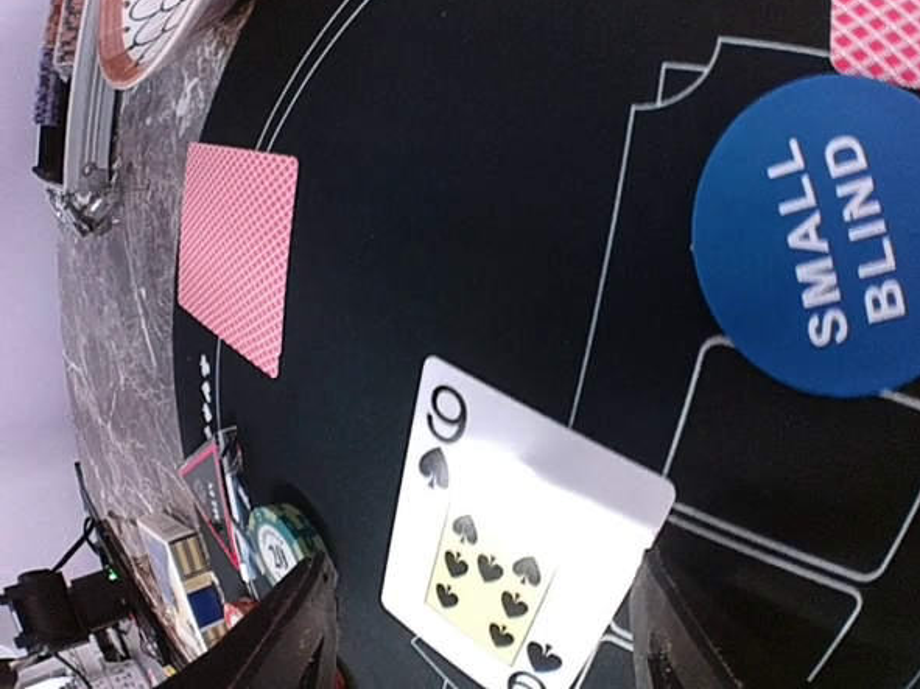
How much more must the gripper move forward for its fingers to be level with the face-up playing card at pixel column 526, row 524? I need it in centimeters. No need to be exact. 2
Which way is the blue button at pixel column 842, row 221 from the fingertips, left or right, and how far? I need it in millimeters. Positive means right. 52
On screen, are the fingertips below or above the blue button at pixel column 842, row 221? below
